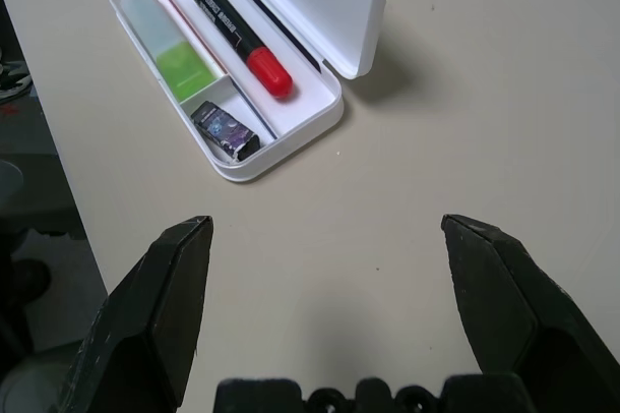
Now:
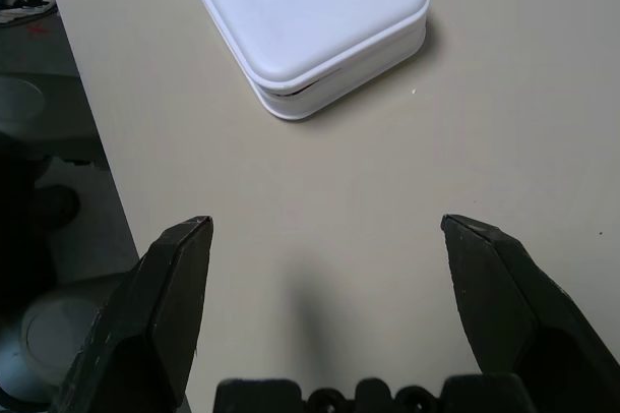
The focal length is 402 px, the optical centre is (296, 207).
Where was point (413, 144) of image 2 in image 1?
[342, 194]
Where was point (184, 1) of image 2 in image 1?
[149, 89]
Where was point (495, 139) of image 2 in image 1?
[406, 185]
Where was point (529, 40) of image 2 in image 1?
[425, 106]
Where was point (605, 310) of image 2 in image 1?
hidden
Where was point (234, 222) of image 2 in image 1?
hidden
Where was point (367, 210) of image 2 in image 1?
[308, 250]
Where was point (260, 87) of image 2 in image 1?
[213, 156]
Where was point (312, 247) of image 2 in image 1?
[264, 286]
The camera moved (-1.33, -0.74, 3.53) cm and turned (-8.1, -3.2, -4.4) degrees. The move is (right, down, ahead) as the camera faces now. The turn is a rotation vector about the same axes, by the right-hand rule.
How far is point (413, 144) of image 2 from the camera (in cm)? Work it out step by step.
Match in image 1: (342, 194)
Lens distortion: small
Without the rotation = (342, 194) rotated by (8.1, 3.2, 4.4) degrees = (369, 141)
Disparity in x = 369 − 413 = -44 px
Pixels from centre = 369 − 296 = 73 px
Depth = (focal length × move right − pixels from centre × move ahead) ÷ disparity = (402 × (-1.33) − 73 × 3.53) ÷ (-44) = (-534.66 − 257.69) ÷ (-44) = -792.35 ÷ (-44) = 18.0 cm
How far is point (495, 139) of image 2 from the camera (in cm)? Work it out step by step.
Match in image 1: (406, 185)
Lens distortion: small
Without the rotation = (406, 185) rotated by (8.1, 3.2, 4.4) degrees = (436, 136)
Disparity in x = 436 − 495 = -59 px
Pixels from centre = 436 − 296 = 140 px
Depth = (focal length × move right − pixels from centre × move ahead) ÷ disparity = (402 × (-1.33) − 140 × 3.53) ÷ (-59) = (-534.66 − 494.2) ÷ (-59) = -1028.86 ÷ (-59) = 17.4 cm
